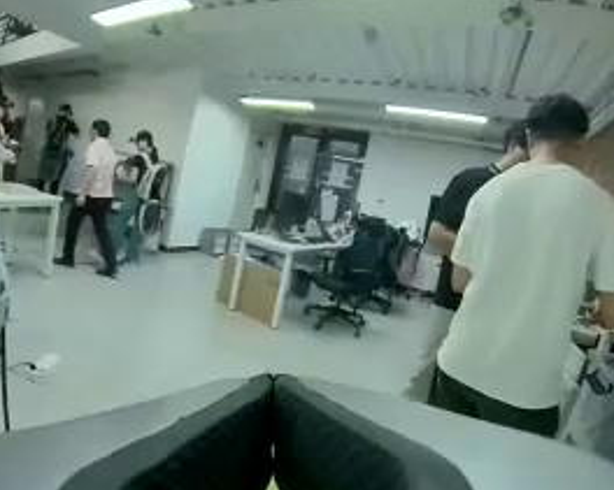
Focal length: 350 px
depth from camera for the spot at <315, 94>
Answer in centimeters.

Depth: 446.4cm.

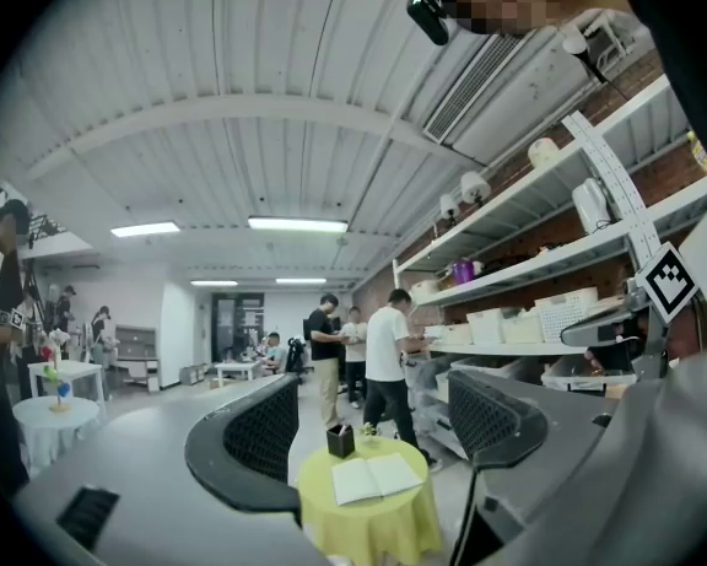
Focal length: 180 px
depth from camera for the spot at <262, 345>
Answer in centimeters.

Depth: 409.0cm.

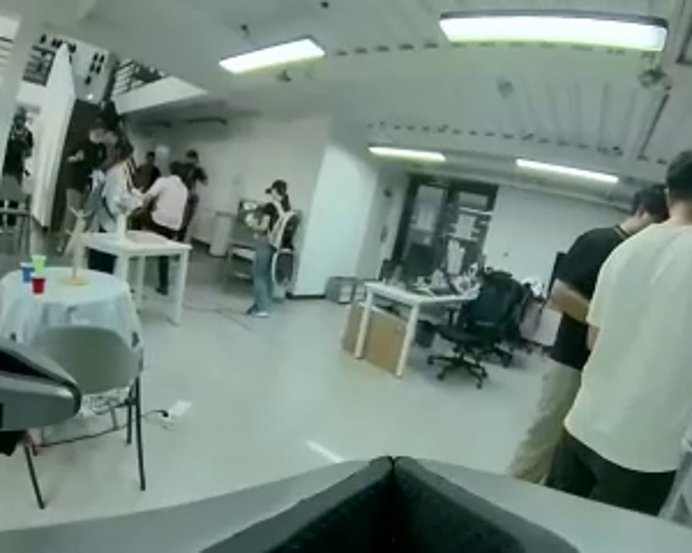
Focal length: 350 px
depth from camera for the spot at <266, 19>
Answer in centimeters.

Depth: 260.8cm.

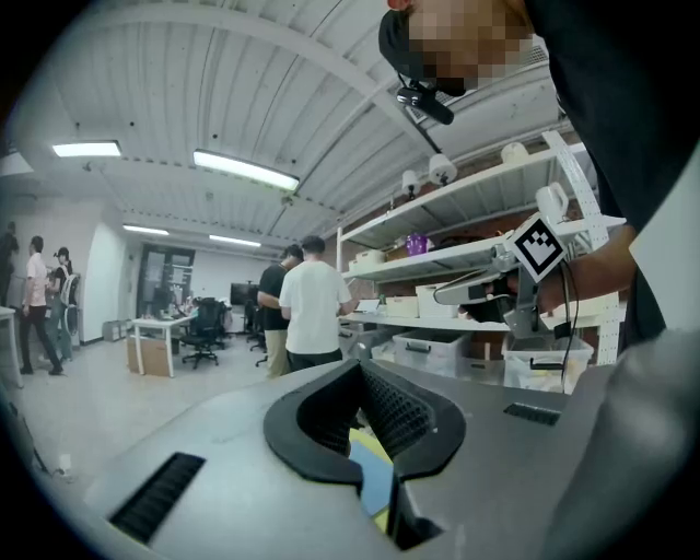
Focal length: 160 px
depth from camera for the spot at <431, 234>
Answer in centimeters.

Depth: 163.3cm.

